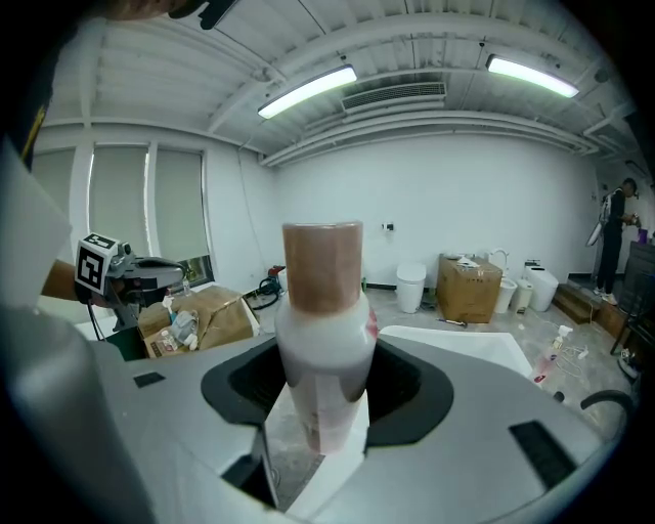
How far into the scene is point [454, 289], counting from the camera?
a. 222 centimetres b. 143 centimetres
b.
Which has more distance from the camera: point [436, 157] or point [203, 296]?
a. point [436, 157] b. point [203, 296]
a.
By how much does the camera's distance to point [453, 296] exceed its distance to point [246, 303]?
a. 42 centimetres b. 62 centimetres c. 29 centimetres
c.
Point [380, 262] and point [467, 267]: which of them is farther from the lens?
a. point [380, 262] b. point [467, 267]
a.
